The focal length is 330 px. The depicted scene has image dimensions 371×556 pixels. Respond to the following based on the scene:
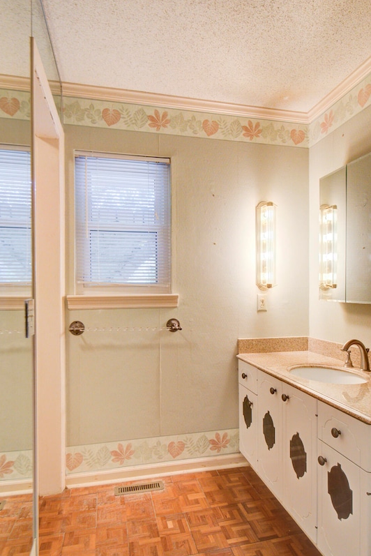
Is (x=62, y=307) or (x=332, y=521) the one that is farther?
(x=62, y=307)

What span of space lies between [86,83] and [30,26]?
0.90 metres

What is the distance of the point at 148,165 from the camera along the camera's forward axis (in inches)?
91.2

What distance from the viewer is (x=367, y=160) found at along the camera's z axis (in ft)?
6.27

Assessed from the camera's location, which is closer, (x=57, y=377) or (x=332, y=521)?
(x=332, y=521)

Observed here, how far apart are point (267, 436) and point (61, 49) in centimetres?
249

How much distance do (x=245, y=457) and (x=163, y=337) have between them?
102cm

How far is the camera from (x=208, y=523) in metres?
1.76

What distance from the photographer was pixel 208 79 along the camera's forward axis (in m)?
2.14

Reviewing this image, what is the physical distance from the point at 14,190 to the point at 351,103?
2091 millimetres

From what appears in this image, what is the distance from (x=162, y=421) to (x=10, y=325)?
1544 mm

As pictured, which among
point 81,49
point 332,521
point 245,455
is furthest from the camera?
point 245,455

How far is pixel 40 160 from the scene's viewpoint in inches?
79.2

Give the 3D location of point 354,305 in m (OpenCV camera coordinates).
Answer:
(1.06, 0.17, 2.05)

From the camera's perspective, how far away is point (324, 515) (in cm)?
139

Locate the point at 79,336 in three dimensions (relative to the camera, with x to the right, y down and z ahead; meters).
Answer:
(-0.70, 0.39, 2.15)

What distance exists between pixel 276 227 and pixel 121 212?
1.14m

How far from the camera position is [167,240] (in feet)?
7.62

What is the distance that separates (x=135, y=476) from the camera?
7.17 feet

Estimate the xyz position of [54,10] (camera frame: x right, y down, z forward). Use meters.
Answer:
(-0.62, -1.26, 1.61)

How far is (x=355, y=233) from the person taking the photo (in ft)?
6.51

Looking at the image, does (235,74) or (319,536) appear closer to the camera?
(319,536)

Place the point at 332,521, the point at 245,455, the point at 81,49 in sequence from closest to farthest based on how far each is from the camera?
the point at 332,521, the point at 81,49, the point at 245,455
